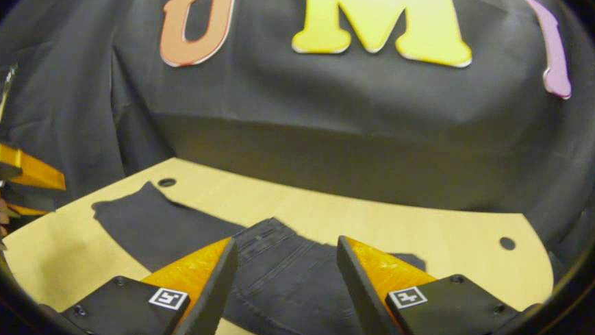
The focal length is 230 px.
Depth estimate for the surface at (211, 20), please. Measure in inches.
~15.4 in.
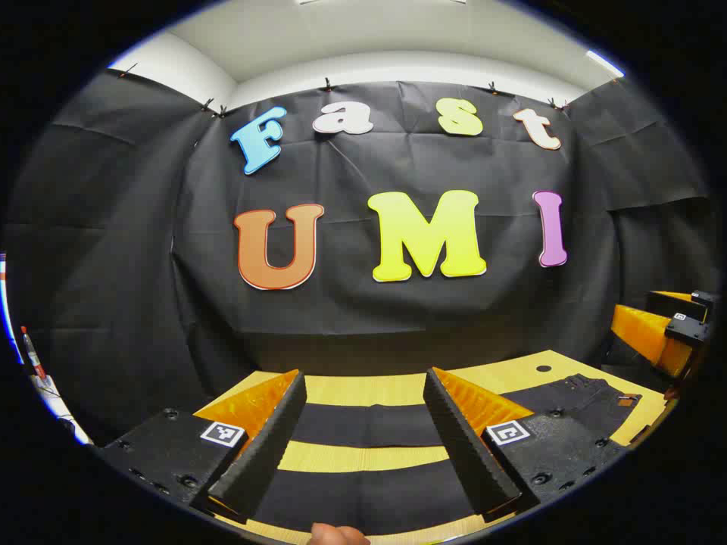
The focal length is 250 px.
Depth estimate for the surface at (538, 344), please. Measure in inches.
~26.7 in.
